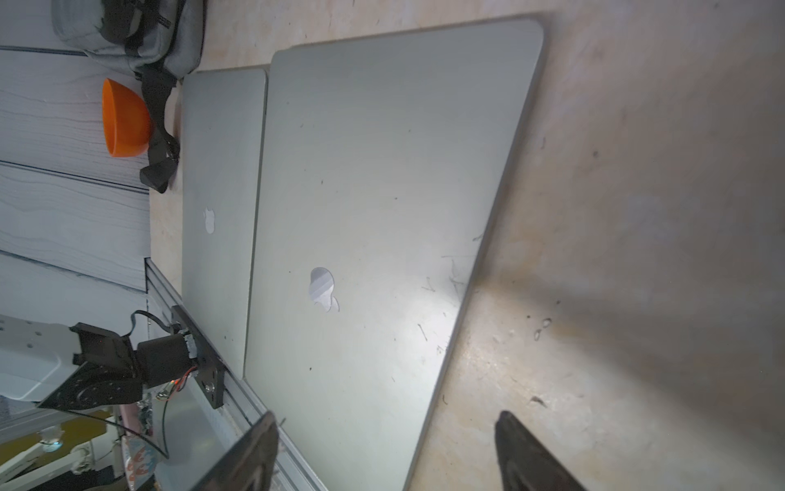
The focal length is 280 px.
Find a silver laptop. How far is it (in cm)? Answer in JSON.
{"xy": [222, 96], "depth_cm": 28.9}
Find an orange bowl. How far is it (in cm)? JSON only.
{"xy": [126, 116], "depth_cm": 41.4}
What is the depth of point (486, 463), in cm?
14.7
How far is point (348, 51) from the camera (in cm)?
17.7
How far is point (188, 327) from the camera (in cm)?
42.3
